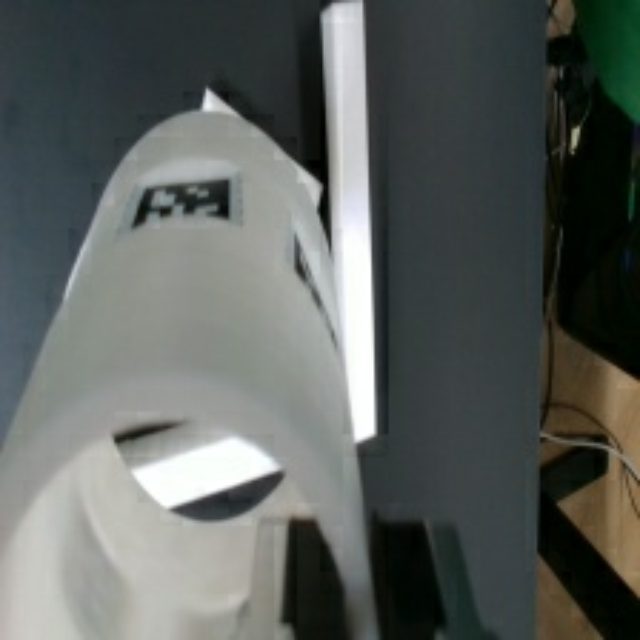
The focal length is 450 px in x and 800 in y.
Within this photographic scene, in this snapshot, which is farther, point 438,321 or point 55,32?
point 438,321

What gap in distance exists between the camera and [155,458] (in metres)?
0.295

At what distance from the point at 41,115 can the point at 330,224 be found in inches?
7.35

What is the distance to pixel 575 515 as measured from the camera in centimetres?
126.5

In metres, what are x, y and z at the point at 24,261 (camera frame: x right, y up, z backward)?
(-0.189, 0.019, -0.285)

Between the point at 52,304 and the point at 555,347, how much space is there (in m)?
1.234

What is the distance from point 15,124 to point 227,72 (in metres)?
0.128

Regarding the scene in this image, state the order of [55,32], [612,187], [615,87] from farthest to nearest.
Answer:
[612,187], [615,87], [55,32]

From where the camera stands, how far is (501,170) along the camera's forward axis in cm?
35.8

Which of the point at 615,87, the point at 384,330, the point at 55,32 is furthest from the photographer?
the point at 615,87

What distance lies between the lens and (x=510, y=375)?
385mm

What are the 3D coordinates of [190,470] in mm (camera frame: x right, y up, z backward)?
(-88, -57, -297)

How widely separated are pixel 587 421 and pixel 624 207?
391mm

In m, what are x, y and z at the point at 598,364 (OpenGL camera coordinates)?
(0.766, -0.078, -1.267)

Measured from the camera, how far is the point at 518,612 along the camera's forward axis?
42.2cm

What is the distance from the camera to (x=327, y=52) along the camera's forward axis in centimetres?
30.0

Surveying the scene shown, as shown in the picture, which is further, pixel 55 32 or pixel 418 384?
pixel 418 384

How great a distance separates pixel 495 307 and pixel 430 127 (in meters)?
0.104

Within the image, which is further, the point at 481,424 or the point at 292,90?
the point at 481,424

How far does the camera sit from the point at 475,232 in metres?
0.360

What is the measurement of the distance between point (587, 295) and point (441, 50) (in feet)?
3.357

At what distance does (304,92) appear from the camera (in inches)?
12.33

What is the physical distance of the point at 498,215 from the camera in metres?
0.362
